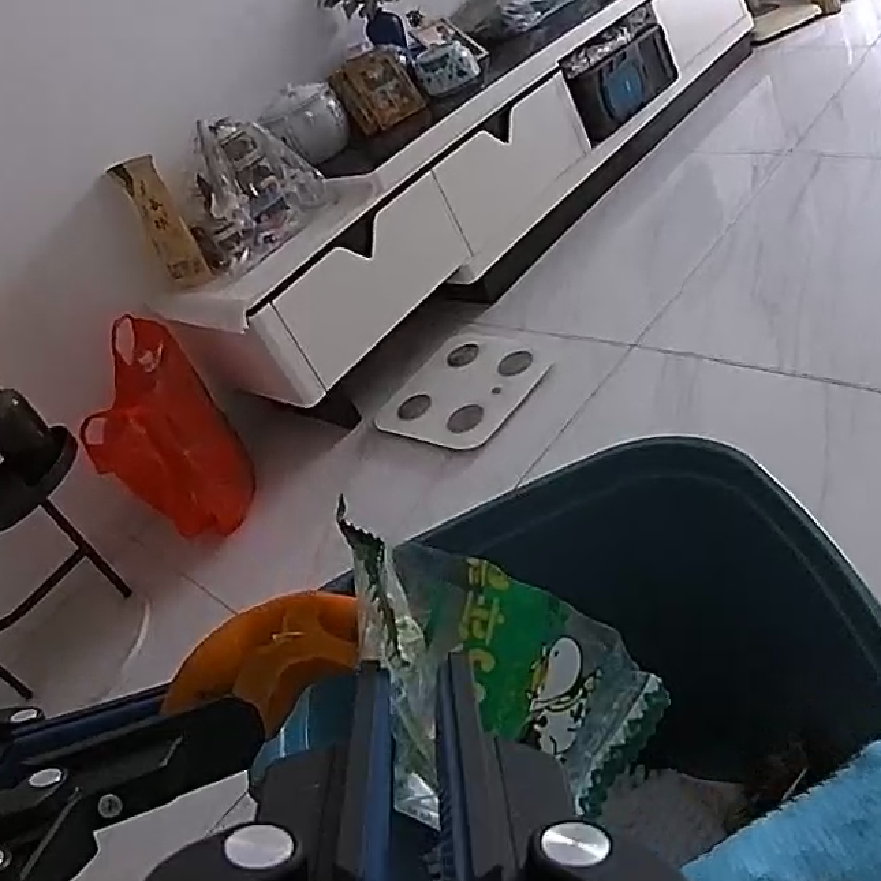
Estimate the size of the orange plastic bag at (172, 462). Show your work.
Physical size ≈ 35.2 cm
Edge pixels: (113, 368), (217, 533)
Size in pixels = √((217 - 113)² + (533 - 368)²) = 195 px
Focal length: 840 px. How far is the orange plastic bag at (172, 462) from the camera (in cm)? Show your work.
Distance from the camera = focal length · physical size / size in pixels = 840 · 35.2 / 195 = 151.6 cm
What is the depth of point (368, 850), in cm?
7.7
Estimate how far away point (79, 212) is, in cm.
140.5
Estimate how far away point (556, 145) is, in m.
1.697
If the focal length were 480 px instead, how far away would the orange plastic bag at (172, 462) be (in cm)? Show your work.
Distance from the camera = focal length · physical size / size in pixels = 480 · 35.2 / 195 = 86.6 cm
